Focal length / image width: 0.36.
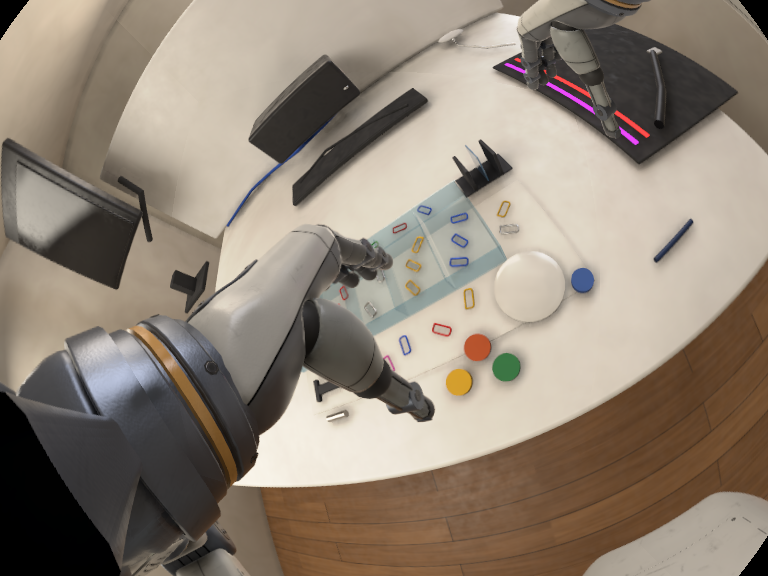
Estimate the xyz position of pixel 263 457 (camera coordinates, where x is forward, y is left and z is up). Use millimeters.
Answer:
(628, 342, -482)

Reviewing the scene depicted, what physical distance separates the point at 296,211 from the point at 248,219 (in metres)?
0.470

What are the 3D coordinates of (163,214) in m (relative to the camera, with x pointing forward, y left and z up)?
(1.971, 2.101, 0.700)

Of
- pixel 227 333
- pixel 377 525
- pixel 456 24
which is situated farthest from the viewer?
pixel 377 525

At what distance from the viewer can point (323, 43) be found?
0.791 meters

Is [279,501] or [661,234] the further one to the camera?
[279,501]

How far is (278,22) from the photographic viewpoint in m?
0.658

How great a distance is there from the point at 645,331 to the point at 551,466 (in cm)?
85.1

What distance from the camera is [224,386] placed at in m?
0.058

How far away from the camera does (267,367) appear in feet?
0.236

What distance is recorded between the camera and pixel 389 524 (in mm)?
1026

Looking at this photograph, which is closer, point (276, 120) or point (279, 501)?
point (276, 120)

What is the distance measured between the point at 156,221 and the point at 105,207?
1.575 metres

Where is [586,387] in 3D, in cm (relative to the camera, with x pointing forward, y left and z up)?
(30.2, -29.0, -14.2)

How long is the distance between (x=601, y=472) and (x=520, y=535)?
16.39 inches

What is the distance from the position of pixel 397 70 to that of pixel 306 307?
1.283 metres

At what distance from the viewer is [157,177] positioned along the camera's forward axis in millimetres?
1004

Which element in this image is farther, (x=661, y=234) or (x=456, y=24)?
(x=456, y=24)

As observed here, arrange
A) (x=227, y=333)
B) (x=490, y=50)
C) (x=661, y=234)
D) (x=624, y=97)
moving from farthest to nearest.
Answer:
(x=490, y=50)
(x=624, y=97)
(x=661, y=234)
(x=227, y=333)

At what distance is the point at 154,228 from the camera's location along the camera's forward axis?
1.909 metres

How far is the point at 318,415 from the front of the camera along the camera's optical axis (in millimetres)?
566

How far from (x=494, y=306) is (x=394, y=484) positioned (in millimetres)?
1157

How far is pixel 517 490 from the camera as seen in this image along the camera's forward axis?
2.643ft
